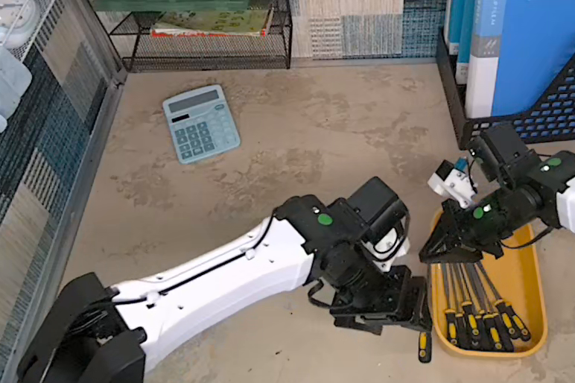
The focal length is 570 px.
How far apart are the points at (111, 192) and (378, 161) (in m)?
0.496
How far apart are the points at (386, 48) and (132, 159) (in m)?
0.571
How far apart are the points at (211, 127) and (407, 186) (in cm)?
39.8
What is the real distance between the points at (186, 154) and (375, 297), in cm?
54.2
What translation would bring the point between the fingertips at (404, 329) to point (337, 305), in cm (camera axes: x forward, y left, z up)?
-4.6, 8.7, 4.8
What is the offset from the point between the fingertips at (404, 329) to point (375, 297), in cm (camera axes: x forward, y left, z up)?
-7.9, 4.0, 6.9
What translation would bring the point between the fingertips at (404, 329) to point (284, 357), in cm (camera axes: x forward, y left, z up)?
9.1, 17.4, -7.6
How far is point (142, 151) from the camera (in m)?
1.098
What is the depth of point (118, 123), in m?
1.137
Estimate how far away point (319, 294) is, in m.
0.628
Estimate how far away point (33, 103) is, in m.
0.978
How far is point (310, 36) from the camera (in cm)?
121.3
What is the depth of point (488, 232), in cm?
73.5
